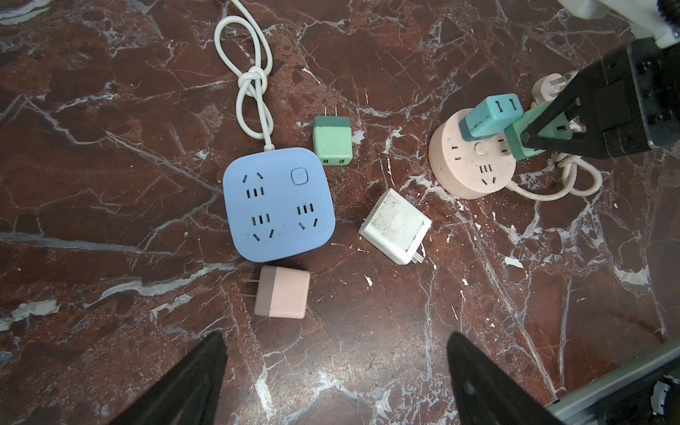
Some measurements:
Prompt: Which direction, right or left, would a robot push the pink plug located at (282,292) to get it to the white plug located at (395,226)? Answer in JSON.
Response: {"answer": "right"}

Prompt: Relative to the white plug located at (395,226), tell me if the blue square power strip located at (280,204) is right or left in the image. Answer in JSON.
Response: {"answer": "left"}

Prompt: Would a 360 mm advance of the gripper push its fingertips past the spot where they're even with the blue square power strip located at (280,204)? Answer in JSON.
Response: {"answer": true}

